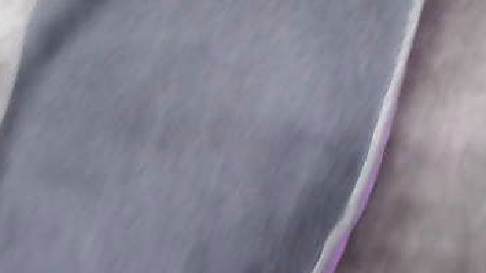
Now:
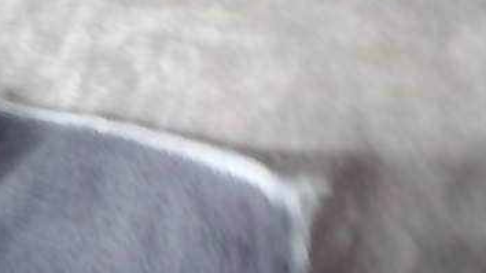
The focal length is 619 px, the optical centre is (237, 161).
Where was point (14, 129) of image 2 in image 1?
out of view
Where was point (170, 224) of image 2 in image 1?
out of view
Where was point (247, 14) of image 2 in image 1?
out of view
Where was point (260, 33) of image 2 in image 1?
out of view
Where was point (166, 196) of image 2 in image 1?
out of view
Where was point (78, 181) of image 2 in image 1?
out of view
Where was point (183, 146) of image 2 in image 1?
out of view
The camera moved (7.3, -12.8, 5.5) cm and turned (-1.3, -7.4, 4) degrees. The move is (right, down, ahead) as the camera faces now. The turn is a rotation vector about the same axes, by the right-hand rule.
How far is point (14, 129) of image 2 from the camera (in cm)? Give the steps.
In image 1: out of view, so can't triangulate
Depth ≈ 28.0 cm
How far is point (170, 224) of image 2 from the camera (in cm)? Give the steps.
In image 1: out of view, so can't triangulate
Depth ≈ 18.6 cm
